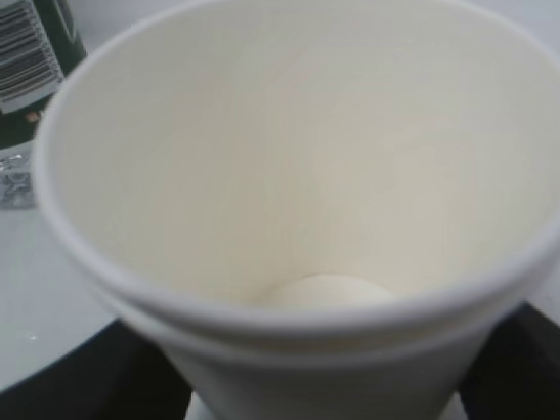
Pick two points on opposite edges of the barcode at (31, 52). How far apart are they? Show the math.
Real size ≈ 3.0 cm
Endpoints: (31, 1), (31, 102)
Apparent size = 102 − 1 = 101 px
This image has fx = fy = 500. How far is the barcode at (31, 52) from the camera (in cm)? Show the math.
Depth = focal length × real size ÷ apparent size = 500 × 3.0 ÷ 101 = 14.9 cm
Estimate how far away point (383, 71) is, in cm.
10.3
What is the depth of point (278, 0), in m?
0.097
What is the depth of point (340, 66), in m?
0.105
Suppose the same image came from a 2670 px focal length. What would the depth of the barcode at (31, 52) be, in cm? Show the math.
Depth = focal length × real size ÷ apparent size = 2670 × 3.0 ÷ 101 = 79.3 cm
